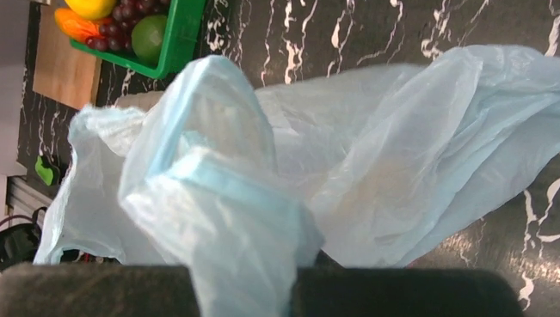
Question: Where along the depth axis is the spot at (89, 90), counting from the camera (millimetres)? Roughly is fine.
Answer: 659

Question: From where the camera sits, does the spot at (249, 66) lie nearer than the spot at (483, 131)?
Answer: no

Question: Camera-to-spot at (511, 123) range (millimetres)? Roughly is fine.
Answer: 241

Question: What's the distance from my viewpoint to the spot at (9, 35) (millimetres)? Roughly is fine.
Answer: 783

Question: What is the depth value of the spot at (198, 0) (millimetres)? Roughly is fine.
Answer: 501

